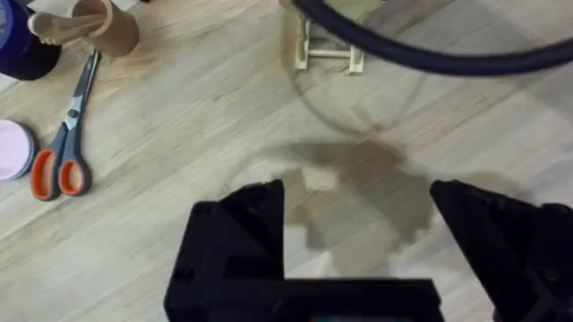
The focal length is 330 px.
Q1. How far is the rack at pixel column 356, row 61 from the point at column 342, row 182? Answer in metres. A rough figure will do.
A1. 0.15

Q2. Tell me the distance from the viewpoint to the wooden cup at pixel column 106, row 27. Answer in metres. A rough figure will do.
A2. 0.38

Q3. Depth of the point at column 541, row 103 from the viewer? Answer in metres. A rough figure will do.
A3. 0.39

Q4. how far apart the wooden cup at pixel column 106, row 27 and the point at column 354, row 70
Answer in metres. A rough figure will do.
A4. 0.30

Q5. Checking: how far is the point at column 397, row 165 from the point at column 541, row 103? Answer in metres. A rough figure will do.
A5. 0.18

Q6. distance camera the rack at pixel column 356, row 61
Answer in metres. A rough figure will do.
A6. 0.39

